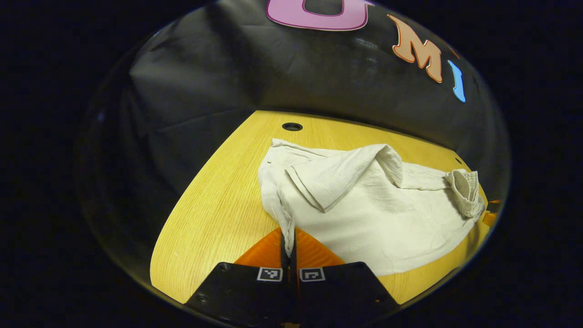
The image puts the wooden tabletop near <214, 214> at a depth of 156 millimeters.
Pixel <291, 249> appears at a camera distance of 100 millimeters.
Going straight from pixel <331, 199> to the white trousers near <364, 205> covers 49 millimeters.
Looking at pixel <183, 131> and the white trousers near <364, 205>, the camera sits closer to the white trousers near <364, 205>.
A straight line from the wooden tabletop near <214, 214> to pixel <401, 208> would be 251 millimeters long.
Of pixel <401, 208> and pixel <222, 98>, the camera is closer to pixel <401, 208>.
The distance from the camera to pixel <331, 199> is 159 millimeters.
